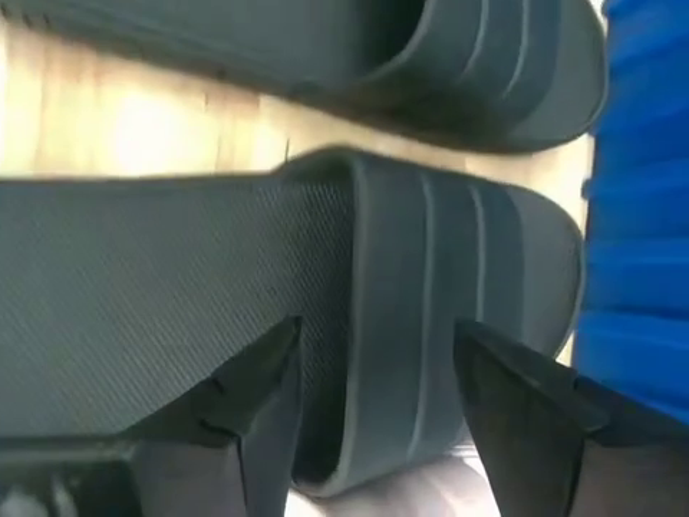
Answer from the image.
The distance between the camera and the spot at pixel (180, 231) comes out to 12.7 cm.
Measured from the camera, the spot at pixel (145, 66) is 14.6 cm away.
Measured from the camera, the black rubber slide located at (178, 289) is 12.6 cm away.
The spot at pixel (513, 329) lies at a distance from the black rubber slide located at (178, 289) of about 10.7 cm.
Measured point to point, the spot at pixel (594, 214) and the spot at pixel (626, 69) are 6.9 cm apart.
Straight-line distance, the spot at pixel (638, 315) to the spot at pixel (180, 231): 18.4 cm.
